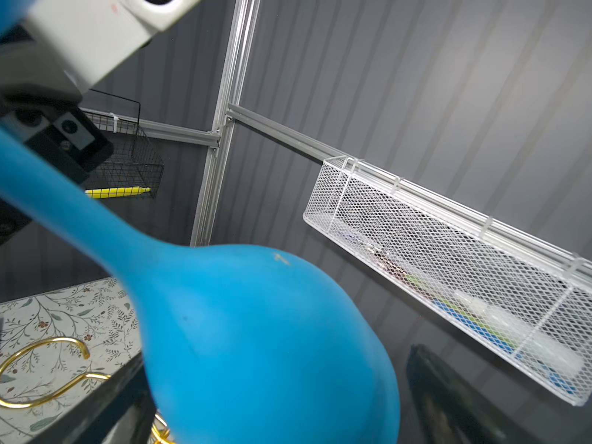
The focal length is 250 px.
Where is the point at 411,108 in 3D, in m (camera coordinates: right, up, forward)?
(0.203, 0.188, 0.441)

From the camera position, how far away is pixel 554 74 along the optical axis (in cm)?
33.3

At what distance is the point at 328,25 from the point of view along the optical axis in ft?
1.713

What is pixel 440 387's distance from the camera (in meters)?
0.078

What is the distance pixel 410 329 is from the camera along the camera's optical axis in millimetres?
486

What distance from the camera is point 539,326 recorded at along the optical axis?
0.886 ft

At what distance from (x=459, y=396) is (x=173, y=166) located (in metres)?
0.761

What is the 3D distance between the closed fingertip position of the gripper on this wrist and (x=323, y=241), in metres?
0.496

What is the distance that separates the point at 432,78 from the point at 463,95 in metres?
0.055

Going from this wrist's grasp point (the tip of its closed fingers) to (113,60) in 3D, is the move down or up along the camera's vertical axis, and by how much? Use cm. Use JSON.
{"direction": "up", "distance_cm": 12.1}

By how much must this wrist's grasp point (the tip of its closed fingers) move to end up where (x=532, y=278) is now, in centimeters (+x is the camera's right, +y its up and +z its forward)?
(26.3, -0.9, 18.7)

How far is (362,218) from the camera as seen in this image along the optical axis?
402mm

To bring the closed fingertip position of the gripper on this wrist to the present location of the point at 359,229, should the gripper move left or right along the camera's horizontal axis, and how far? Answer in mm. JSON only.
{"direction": "right", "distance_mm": 107}

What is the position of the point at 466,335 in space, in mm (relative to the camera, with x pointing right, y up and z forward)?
(285, -177, 430)

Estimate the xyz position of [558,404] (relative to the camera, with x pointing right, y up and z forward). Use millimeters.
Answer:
(370, -240, 371)

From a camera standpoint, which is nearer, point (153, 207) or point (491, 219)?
point (491, 219)

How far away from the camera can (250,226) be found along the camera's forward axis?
0.740 m

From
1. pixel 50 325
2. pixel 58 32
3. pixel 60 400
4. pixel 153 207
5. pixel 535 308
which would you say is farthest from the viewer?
pixel 153 207

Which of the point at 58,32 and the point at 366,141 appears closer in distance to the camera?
the point at 58,32

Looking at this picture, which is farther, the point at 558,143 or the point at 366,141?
the point at 366,141

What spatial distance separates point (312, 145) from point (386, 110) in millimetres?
162

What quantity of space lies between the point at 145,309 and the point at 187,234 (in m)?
0.849

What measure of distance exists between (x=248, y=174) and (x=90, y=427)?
69.2 centimetres

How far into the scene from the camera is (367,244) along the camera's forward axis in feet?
1.355

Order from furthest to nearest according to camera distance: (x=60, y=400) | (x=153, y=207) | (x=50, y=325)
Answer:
(x=153, y=207) > (x=50, y=325) > (x=60, y=400)

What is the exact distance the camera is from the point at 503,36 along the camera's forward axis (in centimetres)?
35.8

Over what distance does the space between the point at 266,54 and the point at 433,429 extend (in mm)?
733
